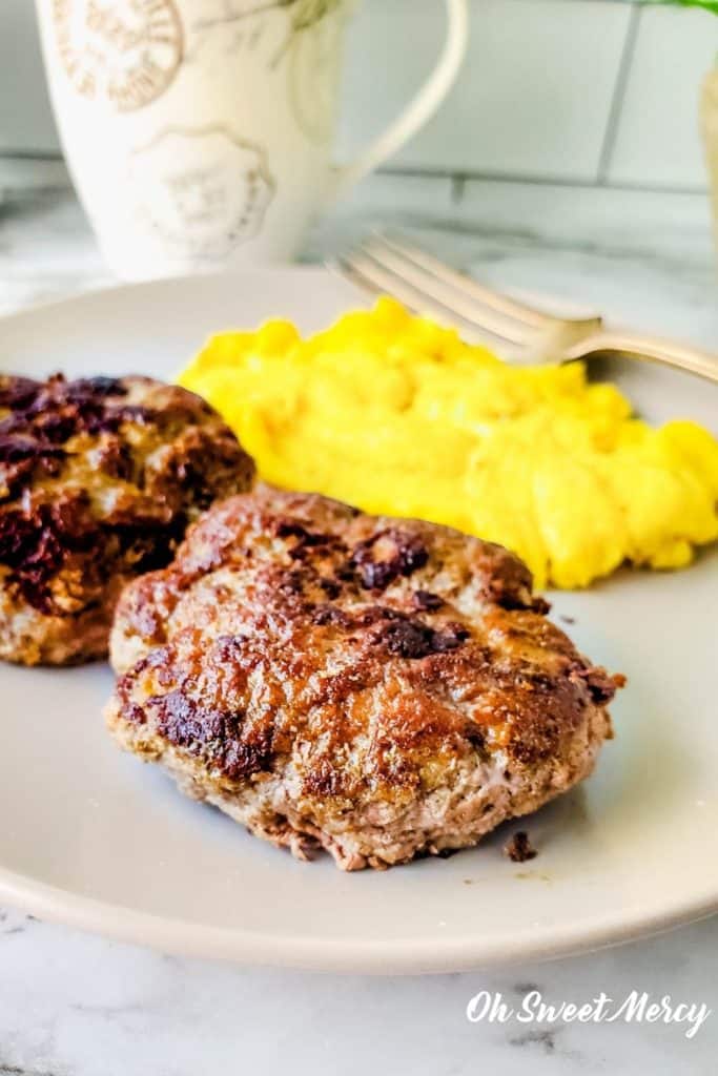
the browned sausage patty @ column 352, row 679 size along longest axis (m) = 0.08
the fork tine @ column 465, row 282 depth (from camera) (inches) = 15
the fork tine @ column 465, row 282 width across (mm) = 3
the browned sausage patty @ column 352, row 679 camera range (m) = 0.27
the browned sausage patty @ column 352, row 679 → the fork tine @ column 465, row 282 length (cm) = 14
